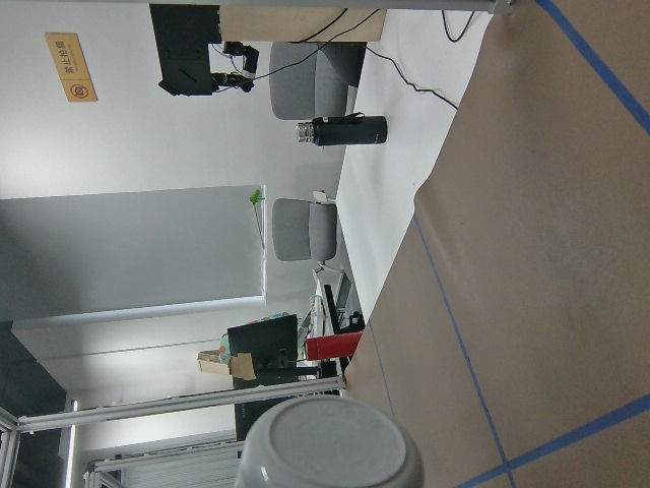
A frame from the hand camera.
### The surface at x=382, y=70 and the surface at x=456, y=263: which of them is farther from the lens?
the surface at x=382, y=70

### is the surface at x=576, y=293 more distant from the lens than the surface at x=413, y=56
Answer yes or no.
no

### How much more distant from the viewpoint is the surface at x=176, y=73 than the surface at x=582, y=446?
73.4 centimetres

